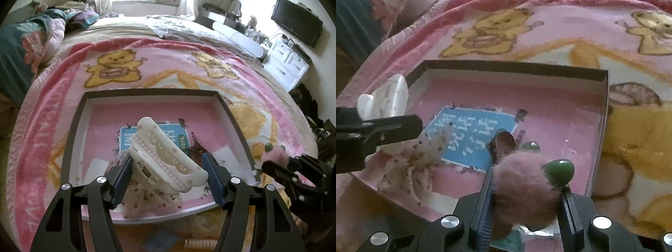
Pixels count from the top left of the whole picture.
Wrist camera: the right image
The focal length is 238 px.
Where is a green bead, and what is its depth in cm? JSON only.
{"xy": [560, 170], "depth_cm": 10.3}
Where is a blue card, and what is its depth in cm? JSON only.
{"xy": [474, 138], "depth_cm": 27.7}
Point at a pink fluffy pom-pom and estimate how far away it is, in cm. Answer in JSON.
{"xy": [523, 189], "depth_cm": 10.0}
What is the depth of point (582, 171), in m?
0.224
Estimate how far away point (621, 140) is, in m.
0.248
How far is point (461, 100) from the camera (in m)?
0.335
